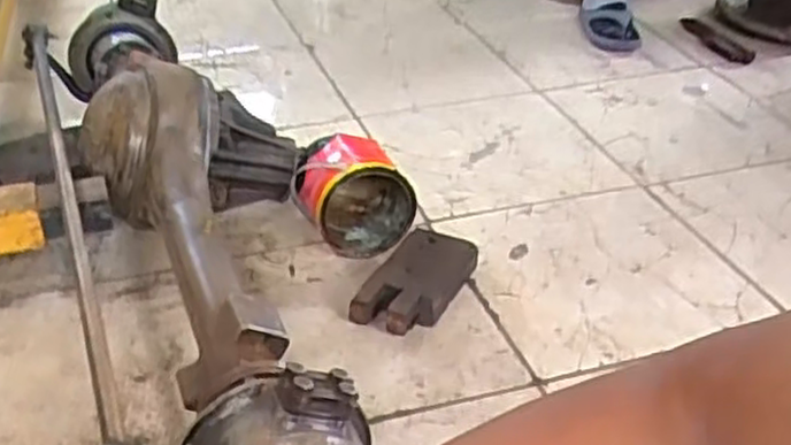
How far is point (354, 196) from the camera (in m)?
1.250
